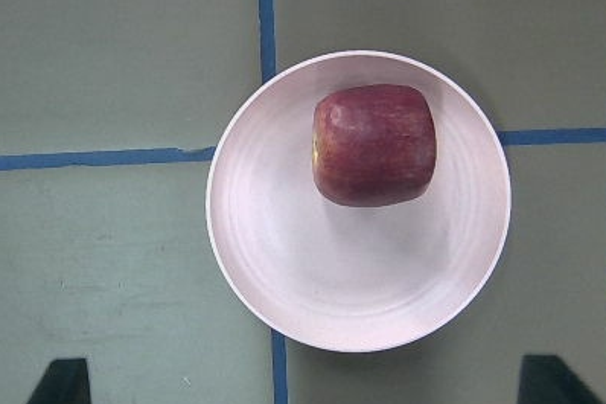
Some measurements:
**How far off is the apple from the fingertips in each gripper direction?**
Roughly 0.051m to the right, 0.021m up and 0.248m forward.

**How far laterally do the gripper fingers have to travel to be aligned with the plate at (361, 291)?**
Roughly 0.057m to the right.

**How far is the plate from me, looking through this camera?**
0.489m, roughly.

